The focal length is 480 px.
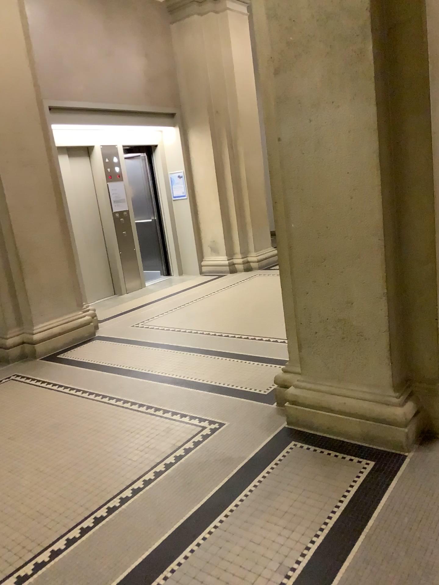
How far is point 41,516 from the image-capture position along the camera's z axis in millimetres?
2293

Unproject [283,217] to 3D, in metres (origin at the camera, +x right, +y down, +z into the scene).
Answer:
(0.36, -0.38, 2.67)

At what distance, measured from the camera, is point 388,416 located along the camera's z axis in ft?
8.18

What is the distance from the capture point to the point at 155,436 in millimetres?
2936

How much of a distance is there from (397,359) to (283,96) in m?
1.52

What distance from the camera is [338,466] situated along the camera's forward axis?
240cm

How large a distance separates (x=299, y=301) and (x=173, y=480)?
1167mm

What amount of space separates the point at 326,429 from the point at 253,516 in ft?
2.51

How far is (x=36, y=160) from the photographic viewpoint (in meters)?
4.86

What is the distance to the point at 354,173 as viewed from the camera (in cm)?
236

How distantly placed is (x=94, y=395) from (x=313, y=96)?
2.62m

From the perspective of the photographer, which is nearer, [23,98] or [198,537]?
[198,537]

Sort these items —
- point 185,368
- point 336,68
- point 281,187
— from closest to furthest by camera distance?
point 336,68 → point 281,187 → point 185,368

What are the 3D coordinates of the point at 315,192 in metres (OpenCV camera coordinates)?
(0.50, -0.49, 2.51)

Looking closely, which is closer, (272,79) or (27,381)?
(272,79)

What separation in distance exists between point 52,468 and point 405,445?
6.22 ft

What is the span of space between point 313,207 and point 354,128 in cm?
44

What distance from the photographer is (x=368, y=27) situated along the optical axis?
2188 mm

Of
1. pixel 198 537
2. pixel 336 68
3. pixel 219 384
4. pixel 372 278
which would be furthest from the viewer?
pixel 219 384

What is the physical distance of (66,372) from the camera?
4.25m

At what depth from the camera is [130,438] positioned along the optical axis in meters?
2.94

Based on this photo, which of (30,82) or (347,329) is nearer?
(347,329)

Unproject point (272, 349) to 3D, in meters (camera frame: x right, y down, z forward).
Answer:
(0.47, 0.55, 4.21)
